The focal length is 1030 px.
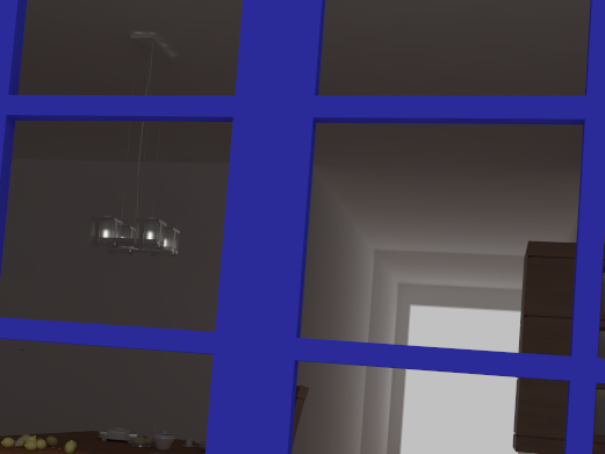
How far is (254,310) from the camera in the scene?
1.42 metres

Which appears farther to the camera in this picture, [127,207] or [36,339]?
[127,207]

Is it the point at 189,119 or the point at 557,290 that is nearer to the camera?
the point at 189,119

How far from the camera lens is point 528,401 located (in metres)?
5.92

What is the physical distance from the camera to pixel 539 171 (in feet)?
21.5

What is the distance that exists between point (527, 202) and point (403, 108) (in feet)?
20.6

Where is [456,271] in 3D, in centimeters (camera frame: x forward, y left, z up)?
(1156, -168, -49)

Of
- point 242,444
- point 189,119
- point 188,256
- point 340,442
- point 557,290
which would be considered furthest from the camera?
point 340,442

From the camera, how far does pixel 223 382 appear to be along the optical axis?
1.41 meters

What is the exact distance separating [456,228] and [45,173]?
11.6 feet

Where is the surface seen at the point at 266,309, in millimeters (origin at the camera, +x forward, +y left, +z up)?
(1418, 49, -113)

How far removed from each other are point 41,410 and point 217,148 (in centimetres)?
216

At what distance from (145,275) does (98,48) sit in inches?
96.7

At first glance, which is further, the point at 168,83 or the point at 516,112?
the point at 168,83

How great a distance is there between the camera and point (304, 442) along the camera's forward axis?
22.6 ft

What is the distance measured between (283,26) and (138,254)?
550cm

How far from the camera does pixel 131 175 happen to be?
6.96 meters

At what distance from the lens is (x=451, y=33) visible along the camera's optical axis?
4.26 meters

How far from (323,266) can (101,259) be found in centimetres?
156

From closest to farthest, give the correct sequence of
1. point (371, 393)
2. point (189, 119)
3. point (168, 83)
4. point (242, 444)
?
1. point (242, 444)
2. point (189, 119)
3. point (168, 83)
4. point (371, 393)

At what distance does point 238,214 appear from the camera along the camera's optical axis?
56.9 inches

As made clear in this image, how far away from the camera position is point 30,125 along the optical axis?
20.2 feet

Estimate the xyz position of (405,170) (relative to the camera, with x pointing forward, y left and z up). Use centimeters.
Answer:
(674, -65, 36)
